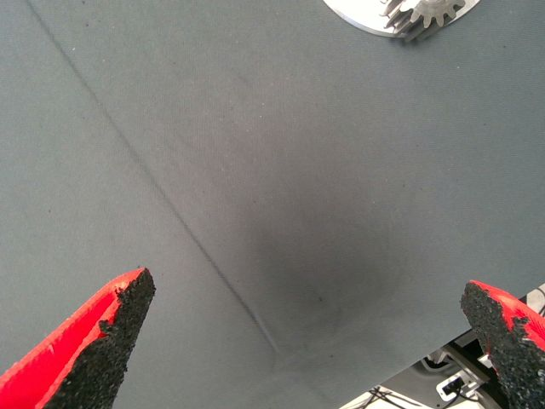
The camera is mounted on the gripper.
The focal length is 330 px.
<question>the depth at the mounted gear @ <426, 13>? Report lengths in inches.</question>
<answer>around 7.7 in</answer>
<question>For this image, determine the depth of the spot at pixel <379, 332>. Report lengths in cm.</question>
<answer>around 24.0 cm</answer>
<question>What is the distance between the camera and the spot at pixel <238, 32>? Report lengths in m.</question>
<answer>around 0.208 m</answer>
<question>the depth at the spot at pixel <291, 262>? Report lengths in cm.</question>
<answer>around 22.9 cm</answer>
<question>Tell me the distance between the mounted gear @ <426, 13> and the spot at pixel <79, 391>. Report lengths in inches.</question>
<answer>around 9.4 in</answer>
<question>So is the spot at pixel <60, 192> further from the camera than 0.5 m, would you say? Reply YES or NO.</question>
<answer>NO</answer>
